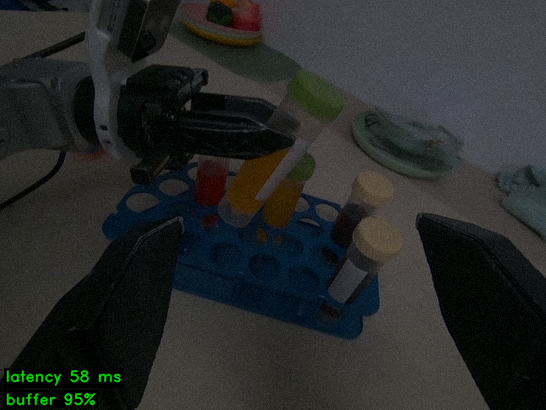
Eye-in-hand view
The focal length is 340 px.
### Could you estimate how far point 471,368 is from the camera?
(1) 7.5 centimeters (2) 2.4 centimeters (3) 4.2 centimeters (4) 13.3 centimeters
1

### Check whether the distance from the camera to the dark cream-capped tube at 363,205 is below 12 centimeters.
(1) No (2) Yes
1

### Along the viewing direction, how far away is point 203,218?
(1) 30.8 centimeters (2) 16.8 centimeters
1

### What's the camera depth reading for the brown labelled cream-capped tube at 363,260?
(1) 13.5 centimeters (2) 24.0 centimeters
2

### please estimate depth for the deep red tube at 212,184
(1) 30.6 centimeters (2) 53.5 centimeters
1

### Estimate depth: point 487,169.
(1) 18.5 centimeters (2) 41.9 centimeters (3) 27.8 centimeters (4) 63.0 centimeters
4

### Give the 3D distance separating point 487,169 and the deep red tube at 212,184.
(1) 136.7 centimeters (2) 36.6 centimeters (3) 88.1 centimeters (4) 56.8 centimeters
4

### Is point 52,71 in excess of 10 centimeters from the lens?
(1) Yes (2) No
1

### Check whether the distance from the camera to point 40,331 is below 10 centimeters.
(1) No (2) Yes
2

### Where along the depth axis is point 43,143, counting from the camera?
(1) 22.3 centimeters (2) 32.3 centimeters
1

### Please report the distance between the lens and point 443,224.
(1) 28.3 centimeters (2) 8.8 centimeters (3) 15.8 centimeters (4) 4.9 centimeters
2

